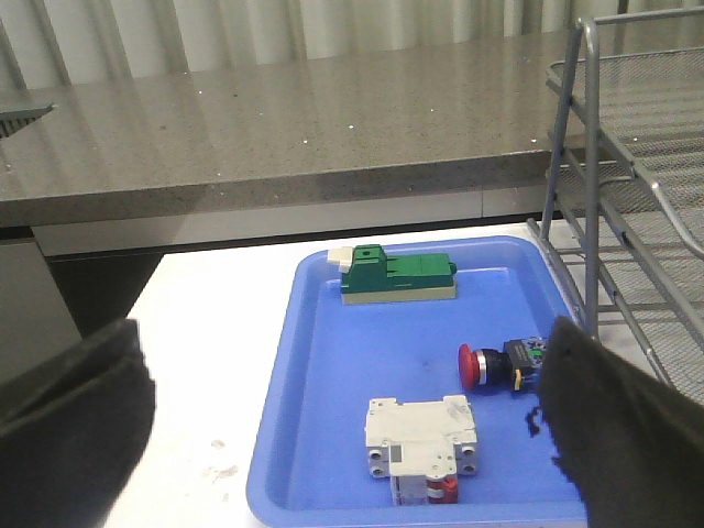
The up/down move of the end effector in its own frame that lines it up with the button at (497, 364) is 7in down.
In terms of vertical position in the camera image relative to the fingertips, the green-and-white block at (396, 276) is further up.
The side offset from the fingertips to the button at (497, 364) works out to 5in to the right.
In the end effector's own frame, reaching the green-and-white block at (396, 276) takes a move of 2in to the right, 6in down and 16in forward.
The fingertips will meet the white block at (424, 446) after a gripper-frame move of 2in to the right, 7in down and 8in forward.
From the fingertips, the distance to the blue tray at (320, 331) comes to 17in.
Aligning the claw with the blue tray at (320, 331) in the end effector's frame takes 1in to the left and 8in down.
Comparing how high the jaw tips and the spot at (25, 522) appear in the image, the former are higher.
